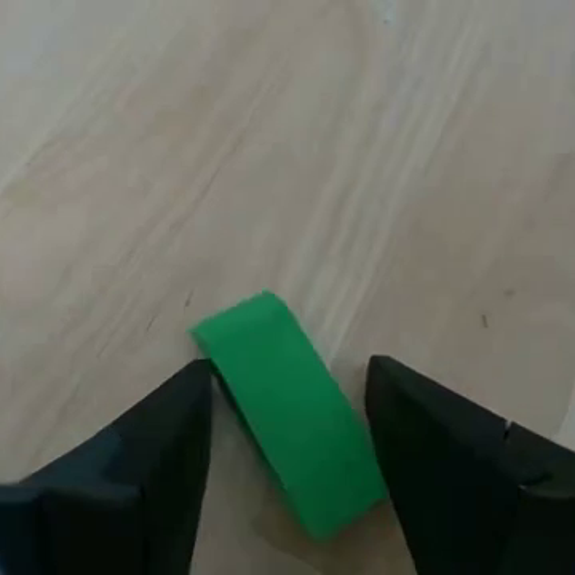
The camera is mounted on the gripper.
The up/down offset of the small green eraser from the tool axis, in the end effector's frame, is 0.005 meters down.
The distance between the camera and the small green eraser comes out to 0.104 meters.
